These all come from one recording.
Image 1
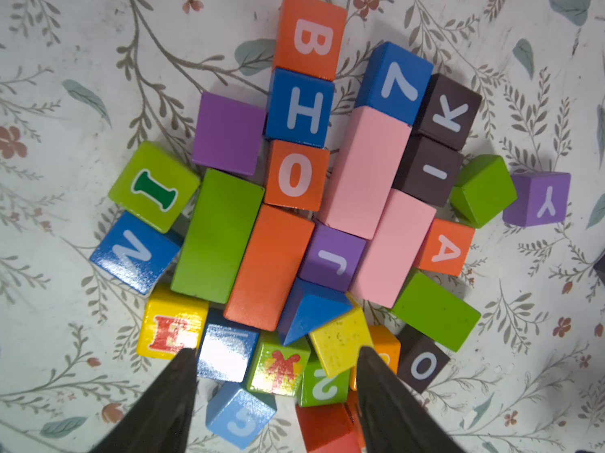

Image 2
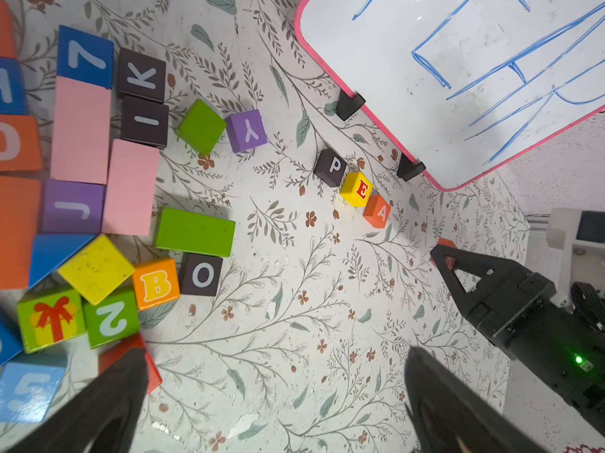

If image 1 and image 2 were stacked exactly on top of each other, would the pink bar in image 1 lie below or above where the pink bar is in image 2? Below
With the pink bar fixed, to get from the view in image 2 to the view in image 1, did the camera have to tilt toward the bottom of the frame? No
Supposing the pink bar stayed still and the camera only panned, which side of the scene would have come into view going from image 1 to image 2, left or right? Right
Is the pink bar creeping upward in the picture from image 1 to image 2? Yes
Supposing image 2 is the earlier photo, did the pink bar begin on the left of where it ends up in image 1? Yes
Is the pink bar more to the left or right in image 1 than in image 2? Right
